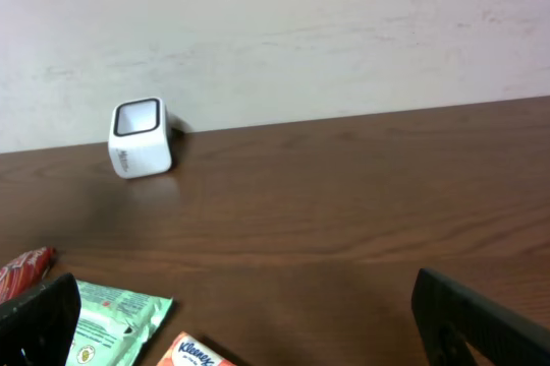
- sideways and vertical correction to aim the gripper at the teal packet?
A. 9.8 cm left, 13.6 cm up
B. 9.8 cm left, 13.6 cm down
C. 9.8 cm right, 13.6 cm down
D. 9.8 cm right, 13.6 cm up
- B
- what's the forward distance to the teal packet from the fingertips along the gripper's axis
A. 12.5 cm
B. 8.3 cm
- A
